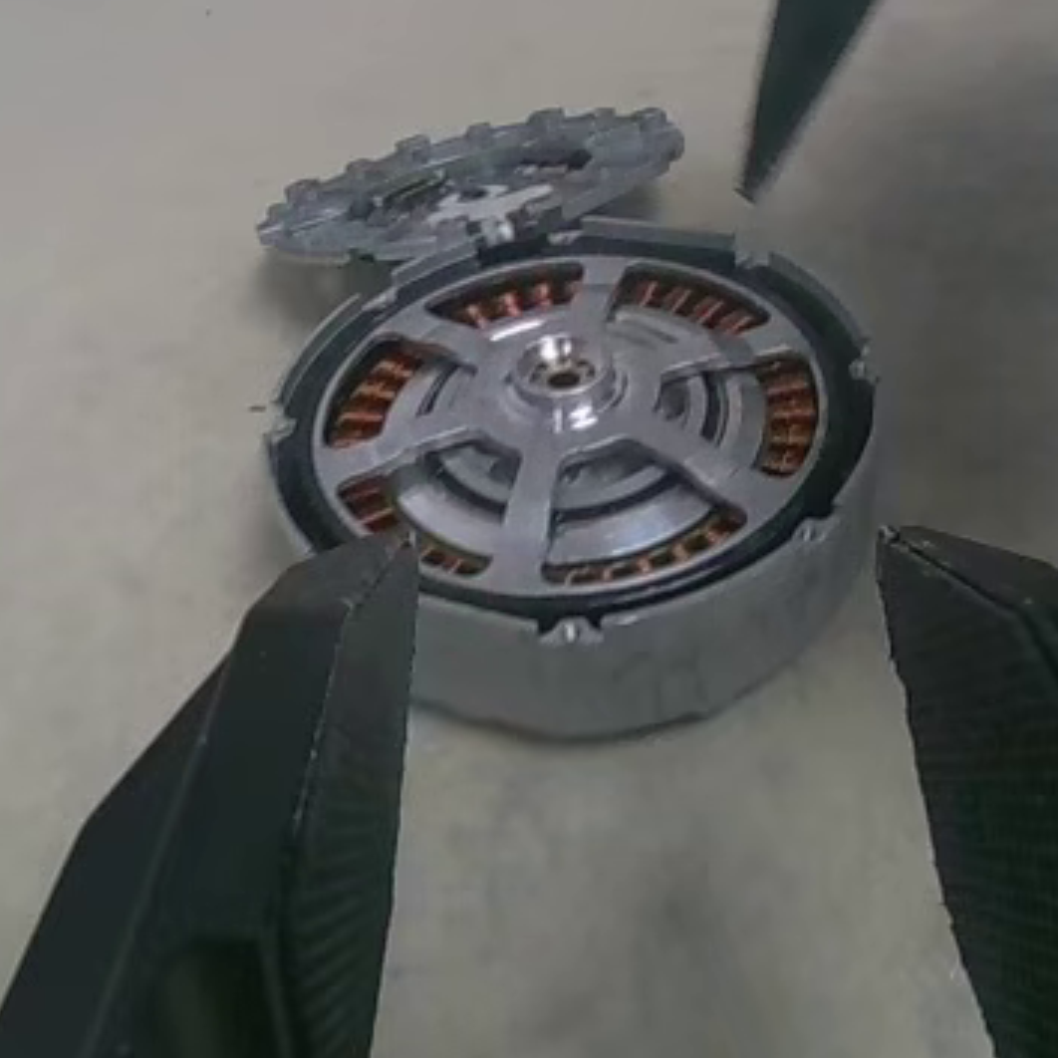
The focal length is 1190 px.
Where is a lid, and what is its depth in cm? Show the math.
Location: (455, 186)
Opposite edges: (258, 235), (680, 134)
Size in the image = √((680 - 258)² + (235 - 134)²) = 434 px
Actual size ≈ 9.2 cm
Depth = focal length × actual size / size in the image = 1190 × 9.2 / 434 = 25.2 cm
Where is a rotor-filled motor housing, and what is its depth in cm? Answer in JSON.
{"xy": [563, 461], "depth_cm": 17.7}
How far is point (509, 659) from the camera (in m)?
0.160
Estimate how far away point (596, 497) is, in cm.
17.4
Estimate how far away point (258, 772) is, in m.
0.067
